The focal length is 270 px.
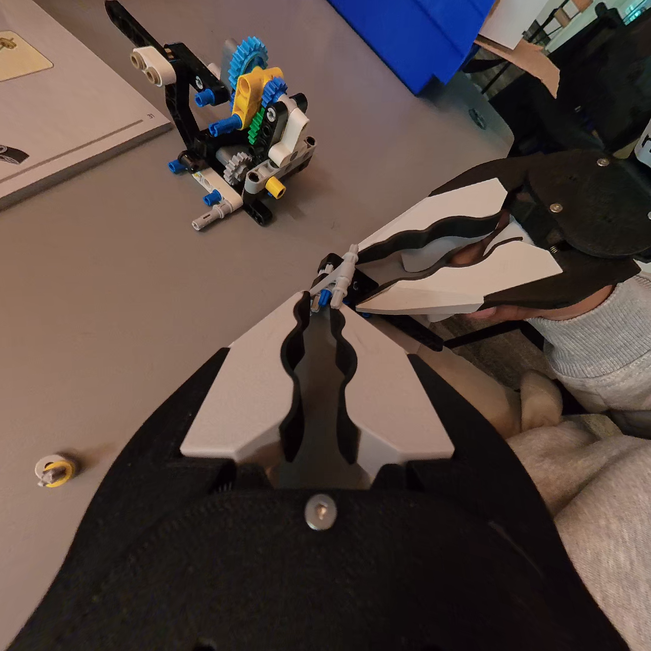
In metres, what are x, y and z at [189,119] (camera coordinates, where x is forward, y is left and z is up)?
(0.143, 0.071, 0.108)

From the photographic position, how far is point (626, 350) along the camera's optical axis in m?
0.200

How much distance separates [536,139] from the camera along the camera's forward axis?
4.823 ft

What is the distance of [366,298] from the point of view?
0.499 feet

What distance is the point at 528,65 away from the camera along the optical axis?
0.955 feet

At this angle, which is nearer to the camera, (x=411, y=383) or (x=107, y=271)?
(x=411, y=383)

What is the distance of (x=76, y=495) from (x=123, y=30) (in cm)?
19.6

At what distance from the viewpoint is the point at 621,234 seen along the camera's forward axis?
134 mm

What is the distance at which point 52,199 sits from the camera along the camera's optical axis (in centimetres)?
12.0

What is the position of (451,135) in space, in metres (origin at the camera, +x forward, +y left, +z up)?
(0.318, -0.147, 0.221)

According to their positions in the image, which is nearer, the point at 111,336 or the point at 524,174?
the point at 111,336

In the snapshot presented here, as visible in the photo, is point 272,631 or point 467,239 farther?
point 467,239

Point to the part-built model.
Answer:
[246,141]

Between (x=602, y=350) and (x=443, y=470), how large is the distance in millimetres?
232

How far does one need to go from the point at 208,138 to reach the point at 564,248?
0.193 metres

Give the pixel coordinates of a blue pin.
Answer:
[325,297]

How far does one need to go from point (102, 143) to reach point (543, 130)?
2.016m

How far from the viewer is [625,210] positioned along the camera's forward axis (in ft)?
0.453

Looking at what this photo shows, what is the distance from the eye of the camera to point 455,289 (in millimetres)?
140
